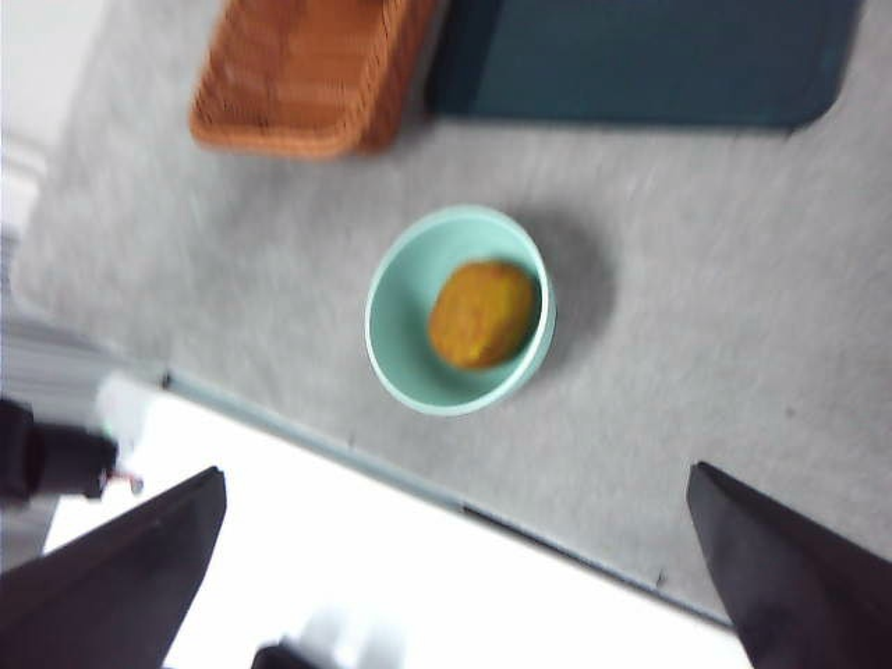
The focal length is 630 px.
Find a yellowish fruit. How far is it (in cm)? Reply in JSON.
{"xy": [482, 314], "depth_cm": 35.9}
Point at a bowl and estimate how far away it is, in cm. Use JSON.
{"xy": [397, 357], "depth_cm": 38.4}
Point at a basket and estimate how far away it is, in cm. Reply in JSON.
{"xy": [300, 77], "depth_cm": 52.7}
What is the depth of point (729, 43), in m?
0.36
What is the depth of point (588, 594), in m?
0.34
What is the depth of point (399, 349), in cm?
39.0
